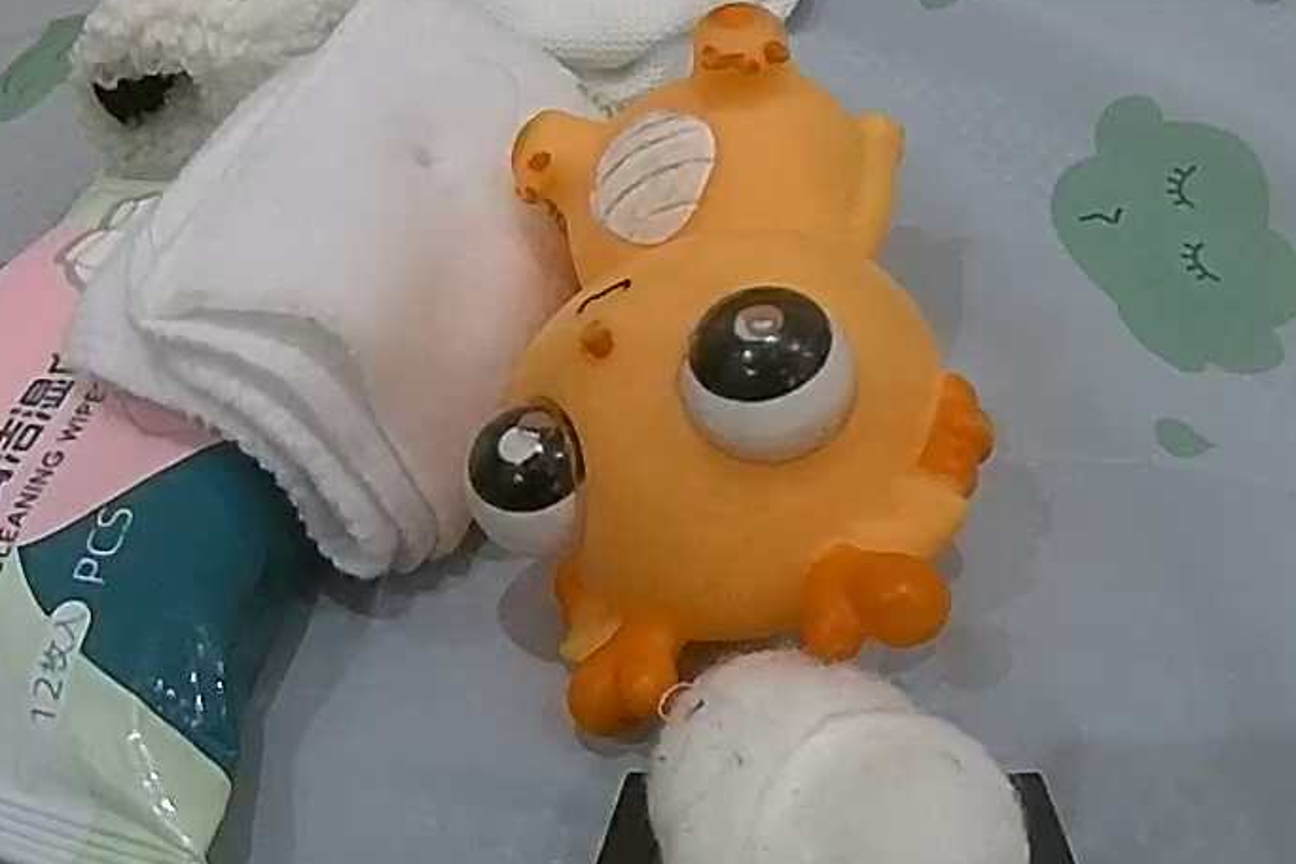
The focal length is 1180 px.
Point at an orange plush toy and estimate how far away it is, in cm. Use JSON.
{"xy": [739, 438], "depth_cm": 11.2}
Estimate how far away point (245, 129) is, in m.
0.14
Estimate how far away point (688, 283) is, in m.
0.12
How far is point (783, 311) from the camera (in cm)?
11.1
